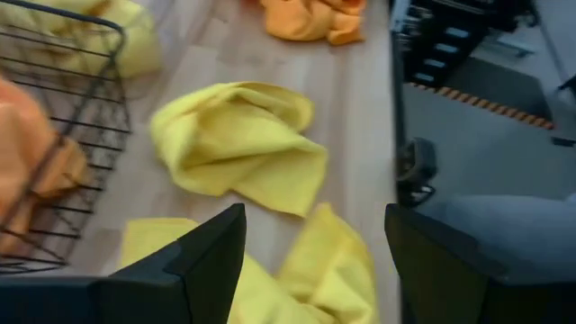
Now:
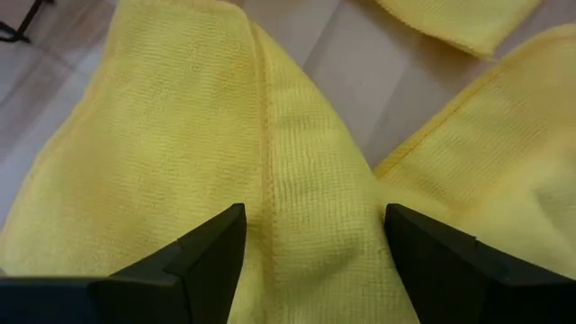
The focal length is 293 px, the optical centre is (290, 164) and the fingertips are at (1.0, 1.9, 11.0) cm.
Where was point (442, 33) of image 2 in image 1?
[285, 210]
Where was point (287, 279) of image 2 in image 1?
out of view
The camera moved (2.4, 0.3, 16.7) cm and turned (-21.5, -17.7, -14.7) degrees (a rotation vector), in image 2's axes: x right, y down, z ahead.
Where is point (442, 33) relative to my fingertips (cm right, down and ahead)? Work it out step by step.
In image 1: (285, 210)
Lens distortion: small
With the camera's turn undone = (285, 210) rotated by (21.5, 17.7, 14.7) degrees = (381, 108)
Shift in y = 108 - 33 = 75 px
Pixels from centre = 108 - 164 = -56 px
Depth = (focal length * move down - pixels from centre * move ahead) / shift = (293 * 0.3 - (-56) * 16.7) / 75 = (87.9 - (-935.2)) / 75 = 1023.1 / 75 = 13.6 cm
Right of the camera = (x - centre x) * depth / focal length = (442 - 290) * 13.6 / 293 = 7.1 cm
Down from the camera = (y - centre y) * depth / focal length = (33 - 164) * 13.6 / 293 = -6.1 cm
Offset = (right, down, depth) - fingertips = (7.1, -6.1, 13.6) - (1.0, 1.9, 11.0) = (6.1, -8.0, 2.6) cm
Between the fingers? no
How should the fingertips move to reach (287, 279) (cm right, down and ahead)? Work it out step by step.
In image 1: out of view, so can't triangulate
Estimated depth: about 10.1 cm
Right of the camera = (x - centre x) * depth / focal length = (287 - 290) * 10.1 / 293 = -0.1 cm
Down from the camera = (y - centre y) * depth / focal length = (279 - 164) * 10.1 / 293 = 4.0 cm
Offset = (right, down, depth) - fingertips = (-0.1, 4.0, 10.1) - (1.0, 1.9, 11.0) = (-1.1, 2.1, -0.9) cm
Between the fingers? maybe
